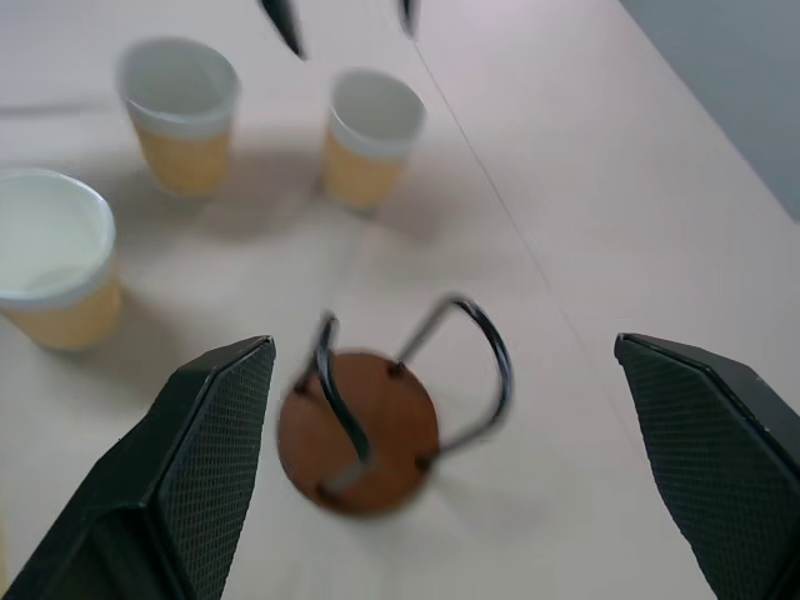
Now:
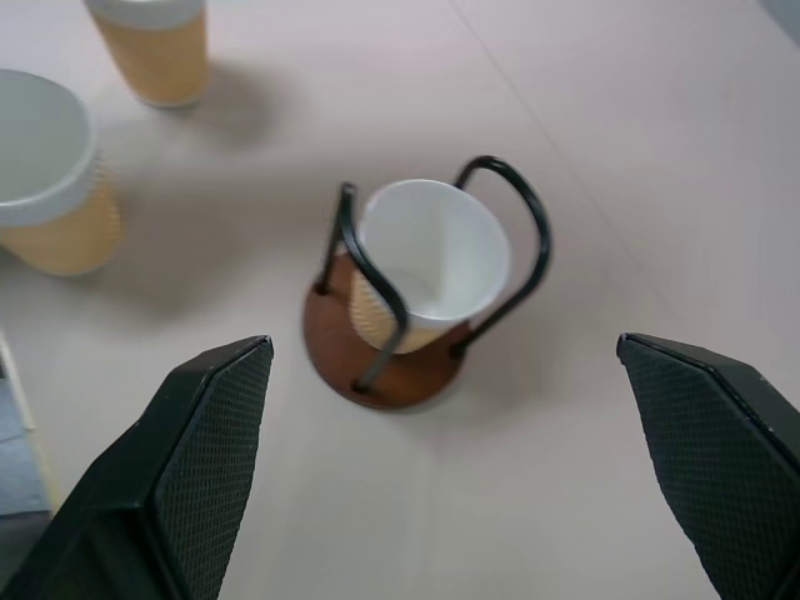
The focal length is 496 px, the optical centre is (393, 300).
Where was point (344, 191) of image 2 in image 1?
[328, 323]
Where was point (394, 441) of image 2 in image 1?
[351, 550]
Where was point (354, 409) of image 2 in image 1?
[317, 512]
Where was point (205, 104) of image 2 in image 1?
[220, 198]
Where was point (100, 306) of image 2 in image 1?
[89, 384]
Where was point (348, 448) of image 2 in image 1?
[305, 552]
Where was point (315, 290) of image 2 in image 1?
[295, 389]
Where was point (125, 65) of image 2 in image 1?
[152, 162]
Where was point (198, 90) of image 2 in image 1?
[215, 186]
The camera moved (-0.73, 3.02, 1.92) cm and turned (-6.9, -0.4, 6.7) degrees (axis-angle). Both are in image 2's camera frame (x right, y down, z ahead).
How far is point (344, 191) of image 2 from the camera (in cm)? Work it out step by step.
Same point in image 1: (328, 323)
Lens distortion: small
With the camera's turn undone = (328, 323) rotated by (6.9, 0.4, -6.7) degrees = (331, 271)
Disparity in y = 271 - 191 = 80 px
Pixels from centre = 271 - 300 = -29 px
Depth = (focal length · move down - pixels from centre · move ahead) / disparity = (496 · 3.02 - (-29) · 1.92) / 80 = (1497.92 - (-55.68)) / 80 = 1553.6 / 80 = 19.4 cm
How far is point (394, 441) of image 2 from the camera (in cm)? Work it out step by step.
Same point in image 1: (351, 550)
Lens distortion: small
With the camera's turn undone = (351, 550) rotated by (6.9, 0.4, -6.7) degrees = (381, 482)
Disparity in y = 482 - 441 = 41 px
Pixels from centre = 482 - 300 = 182 px
Depth = (focal length · move down - pixels from centre · move ahead) / disparity = (496 · 3.02 - 182 · 1.92) / 41 = (1497.92 - 349.44) / 41 = 1148.48 / 41 = 28.0 cm
